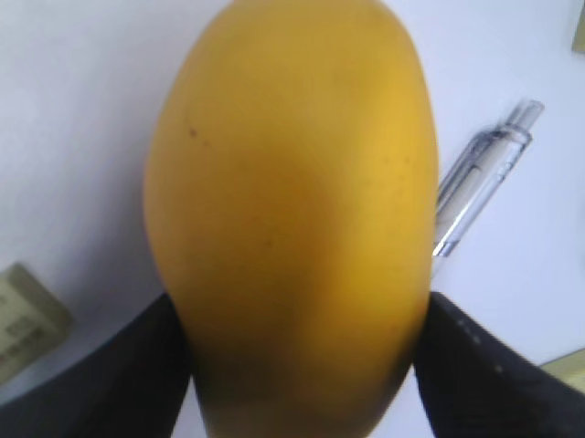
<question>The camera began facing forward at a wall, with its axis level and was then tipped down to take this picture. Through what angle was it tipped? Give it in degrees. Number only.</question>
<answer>63</answer>
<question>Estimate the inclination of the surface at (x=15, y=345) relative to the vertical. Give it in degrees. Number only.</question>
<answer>87</answer>
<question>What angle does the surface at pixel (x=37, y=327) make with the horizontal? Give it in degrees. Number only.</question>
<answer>29</answer>
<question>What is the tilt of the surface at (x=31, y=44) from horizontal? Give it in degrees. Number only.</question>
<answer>0</answer>
